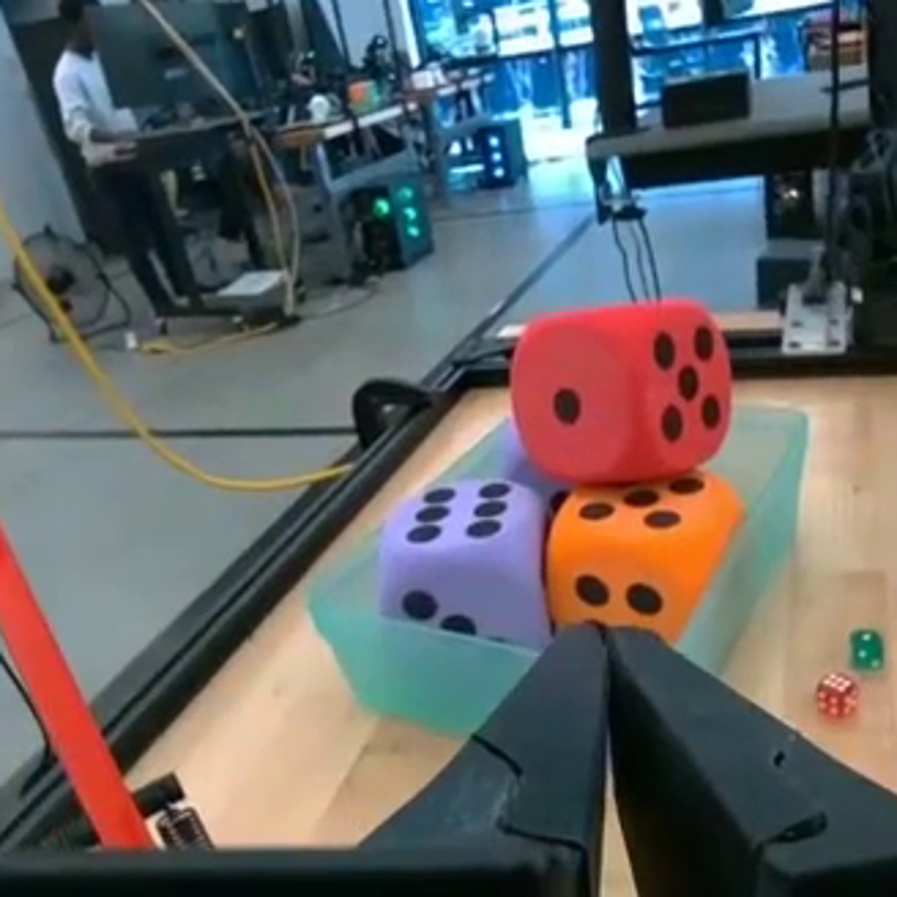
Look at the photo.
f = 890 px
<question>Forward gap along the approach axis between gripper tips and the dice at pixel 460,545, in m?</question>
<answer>0.272m</answer>
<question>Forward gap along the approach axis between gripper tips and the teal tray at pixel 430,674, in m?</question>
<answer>0.240m</answer>
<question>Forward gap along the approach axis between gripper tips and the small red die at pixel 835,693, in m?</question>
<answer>0.236m</answer>
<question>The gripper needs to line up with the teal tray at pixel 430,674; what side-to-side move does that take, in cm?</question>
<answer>left: 4.9cm</answer>
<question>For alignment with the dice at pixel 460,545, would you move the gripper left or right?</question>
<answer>left</answer>
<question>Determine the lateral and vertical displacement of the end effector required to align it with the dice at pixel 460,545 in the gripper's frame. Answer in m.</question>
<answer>left: 0.037m and down: 0.100m</answer>
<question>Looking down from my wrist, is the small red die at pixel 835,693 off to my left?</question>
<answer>no</answer>
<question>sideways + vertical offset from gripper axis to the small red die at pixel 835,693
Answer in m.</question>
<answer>right: 0.126m and down: 0.154m</answer>
